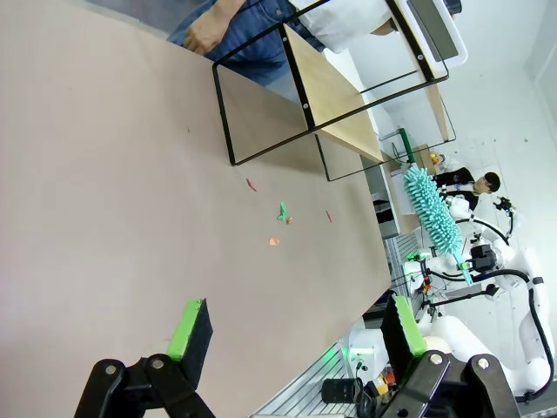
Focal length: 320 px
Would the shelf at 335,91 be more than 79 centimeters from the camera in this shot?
no

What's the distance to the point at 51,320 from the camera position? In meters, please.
0.224 meters

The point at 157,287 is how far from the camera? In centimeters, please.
33.8 centimeters

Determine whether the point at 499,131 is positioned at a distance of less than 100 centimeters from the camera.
no

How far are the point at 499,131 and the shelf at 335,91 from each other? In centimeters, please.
324.1 centimeters

